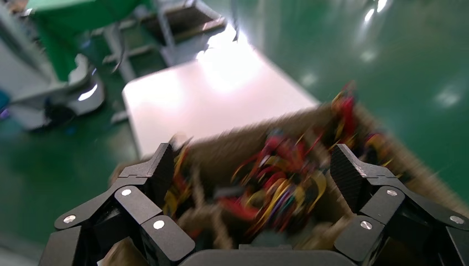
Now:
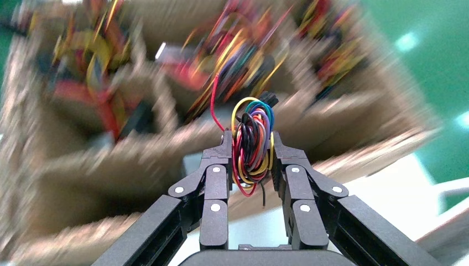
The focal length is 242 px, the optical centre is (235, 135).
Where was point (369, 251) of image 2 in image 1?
on the gripper
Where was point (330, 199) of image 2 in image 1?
on the gripper
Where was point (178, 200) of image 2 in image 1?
on the gripper
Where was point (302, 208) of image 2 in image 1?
on the gripper
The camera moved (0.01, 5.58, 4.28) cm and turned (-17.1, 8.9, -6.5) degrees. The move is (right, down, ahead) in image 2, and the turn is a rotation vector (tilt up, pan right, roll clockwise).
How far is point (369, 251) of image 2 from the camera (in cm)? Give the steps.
Match in image 1: it moves with the camera, so can't triangulate
Depth ≈ 7.9 cm
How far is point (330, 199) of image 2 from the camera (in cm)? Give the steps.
Match in image 1: it moves with the camera, so can't triangulate
Depth ≈ 9.4 cm
